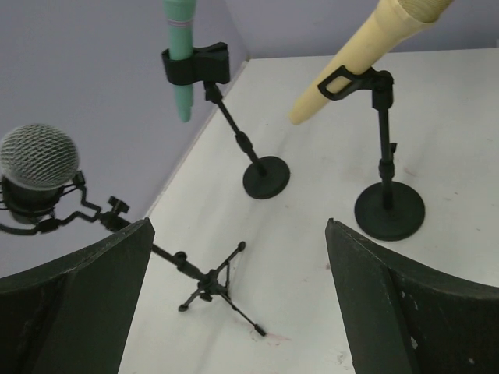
**How far apart are the jaw tips and the stand at pixel <388, 208>? In mm, please. No need to be exact.**
445 millimetres

**If you want to line up with the cream microphone, is it a left or a right move?**
right

**How far in the gripper's pointing direction does the cream microphone lie beyond the fingertips? In mm, please. No need to be exact.**
182 millimetres

